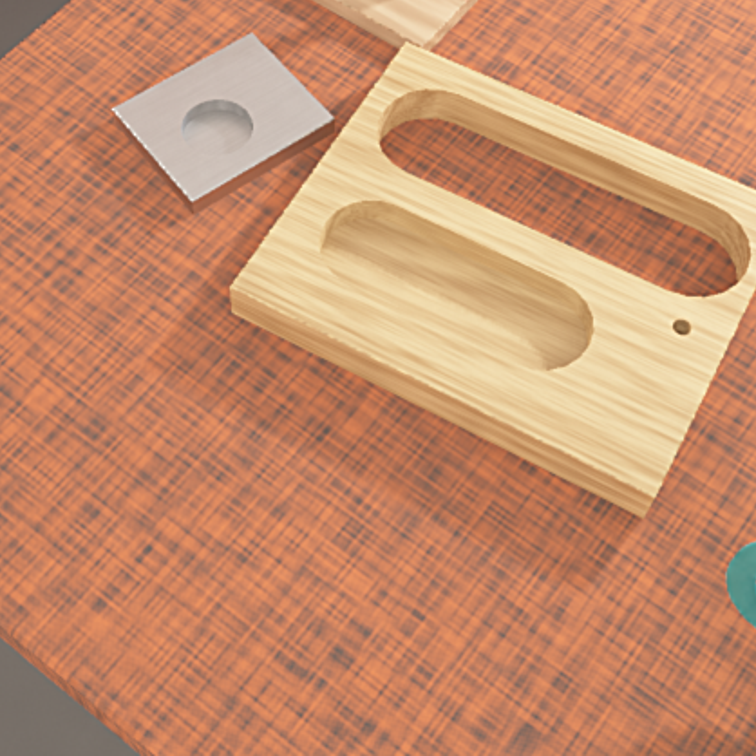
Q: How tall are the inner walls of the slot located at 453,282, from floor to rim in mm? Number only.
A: 13
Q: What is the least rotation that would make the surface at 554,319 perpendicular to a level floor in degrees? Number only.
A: 90
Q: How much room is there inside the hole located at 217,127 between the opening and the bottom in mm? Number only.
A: 7
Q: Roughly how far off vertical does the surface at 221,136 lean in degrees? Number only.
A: 90
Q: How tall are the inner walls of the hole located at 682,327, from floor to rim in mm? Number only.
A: 9
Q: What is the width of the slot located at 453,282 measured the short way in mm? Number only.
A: 44
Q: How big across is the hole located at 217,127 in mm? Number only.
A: 32
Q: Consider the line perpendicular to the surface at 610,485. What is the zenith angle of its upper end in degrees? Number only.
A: 89
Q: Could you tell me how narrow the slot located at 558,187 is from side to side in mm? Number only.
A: 49
